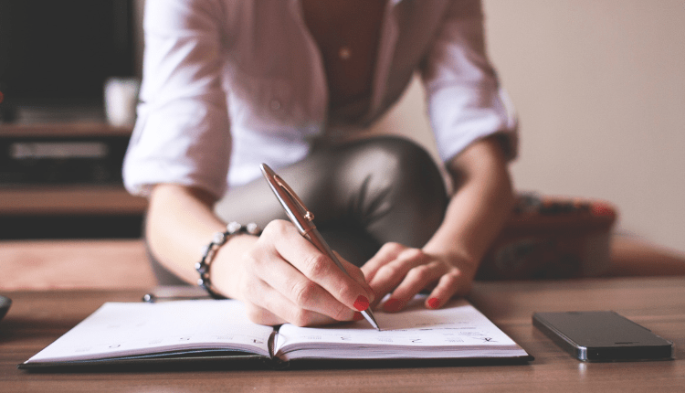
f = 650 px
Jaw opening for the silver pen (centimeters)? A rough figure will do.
1
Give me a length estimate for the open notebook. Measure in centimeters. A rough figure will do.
27
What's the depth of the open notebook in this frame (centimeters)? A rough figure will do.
36
